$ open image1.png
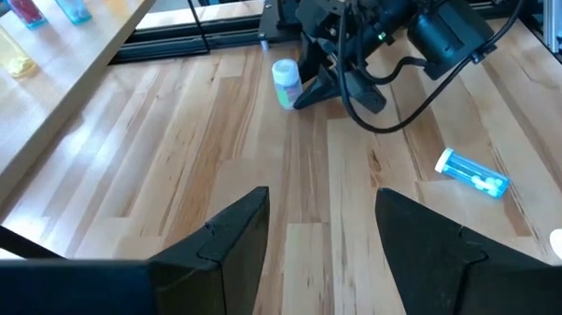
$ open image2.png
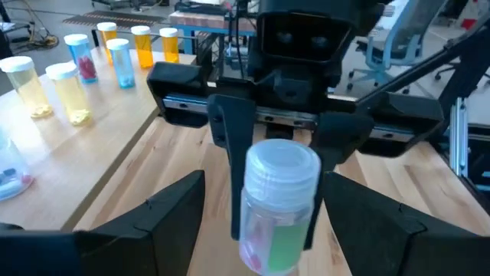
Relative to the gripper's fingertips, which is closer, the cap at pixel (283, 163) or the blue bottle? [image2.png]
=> The cap
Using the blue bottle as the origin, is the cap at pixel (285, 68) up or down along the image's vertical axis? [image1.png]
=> Up
